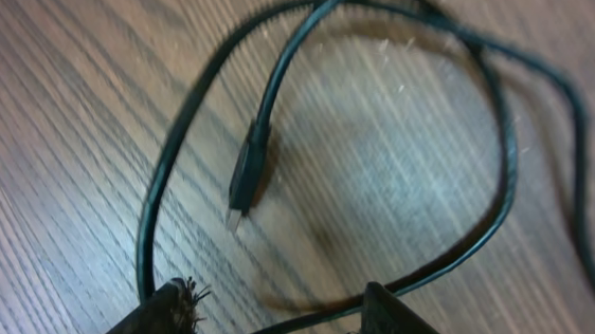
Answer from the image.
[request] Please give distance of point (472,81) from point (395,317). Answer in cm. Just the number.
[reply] 11.5
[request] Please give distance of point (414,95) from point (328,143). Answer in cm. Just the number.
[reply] 4.2
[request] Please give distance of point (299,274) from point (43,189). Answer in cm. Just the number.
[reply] 12.9
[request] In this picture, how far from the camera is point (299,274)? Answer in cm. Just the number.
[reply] 15.3
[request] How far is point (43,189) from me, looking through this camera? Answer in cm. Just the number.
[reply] 15.9
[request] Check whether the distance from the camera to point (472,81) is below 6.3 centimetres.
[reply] No
